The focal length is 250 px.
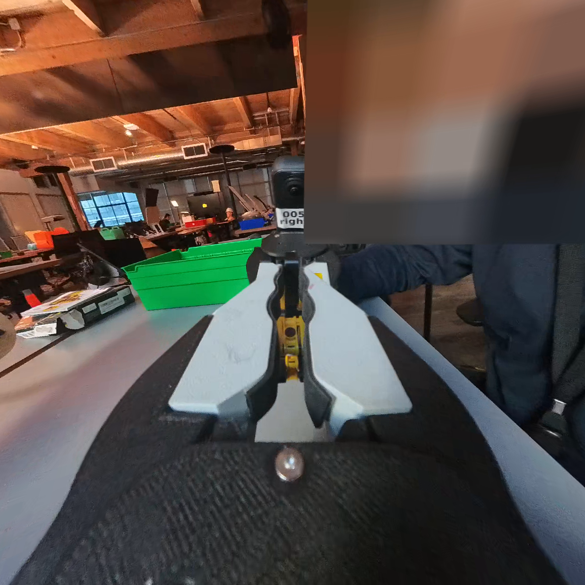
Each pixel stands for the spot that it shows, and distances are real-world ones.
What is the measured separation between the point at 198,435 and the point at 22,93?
5526 mm

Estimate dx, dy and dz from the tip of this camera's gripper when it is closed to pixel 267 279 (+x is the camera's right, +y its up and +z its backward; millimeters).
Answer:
(-12, -9, 35)

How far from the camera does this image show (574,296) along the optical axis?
0.213 m

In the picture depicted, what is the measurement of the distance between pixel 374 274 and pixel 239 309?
35.1 cm

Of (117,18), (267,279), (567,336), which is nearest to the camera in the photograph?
(267,279)

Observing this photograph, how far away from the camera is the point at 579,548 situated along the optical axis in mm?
115

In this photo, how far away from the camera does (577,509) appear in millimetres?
128

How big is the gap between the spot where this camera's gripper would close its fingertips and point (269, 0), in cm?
405.5

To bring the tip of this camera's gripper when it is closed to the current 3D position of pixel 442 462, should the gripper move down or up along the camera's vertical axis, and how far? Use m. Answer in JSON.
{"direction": "down", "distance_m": 0.052}

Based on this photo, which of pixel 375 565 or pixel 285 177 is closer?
pixel 375 565

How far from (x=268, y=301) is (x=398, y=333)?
257 mm

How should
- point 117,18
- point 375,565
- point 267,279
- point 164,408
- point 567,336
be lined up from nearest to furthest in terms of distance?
point 375,565
point 164,408
point 267,279
point 567,336
point 117,18

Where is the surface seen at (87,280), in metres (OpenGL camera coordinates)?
(-2.215, 0.127, -2.657)

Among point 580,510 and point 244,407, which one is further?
point 580,510

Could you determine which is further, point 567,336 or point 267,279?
point 567,336

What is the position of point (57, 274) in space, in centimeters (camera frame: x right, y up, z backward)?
(-376.3, 28.0, -392.4)

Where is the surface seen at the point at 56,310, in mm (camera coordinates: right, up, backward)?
(-453, -34, -471)

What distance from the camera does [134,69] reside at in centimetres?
327.0

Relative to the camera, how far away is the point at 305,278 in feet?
0.392

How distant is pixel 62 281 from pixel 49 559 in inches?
219.53

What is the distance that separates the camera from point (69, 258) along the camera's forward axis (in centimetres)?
302.0

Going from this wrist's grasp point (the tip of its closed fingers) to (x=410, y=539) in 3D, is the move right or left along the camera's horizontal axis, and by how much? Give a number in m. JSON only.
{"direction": "right", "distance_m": 0.020}

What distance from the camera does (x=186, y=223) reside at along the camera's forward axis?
4927 millimetres

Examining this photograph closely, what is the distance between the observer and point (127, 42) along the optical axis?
9.885 ft

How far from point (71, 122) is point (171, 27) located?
1.923 metres

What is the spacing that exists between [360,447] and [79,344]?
21.15 inches

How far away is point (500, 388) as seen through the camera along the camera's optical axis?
306mm
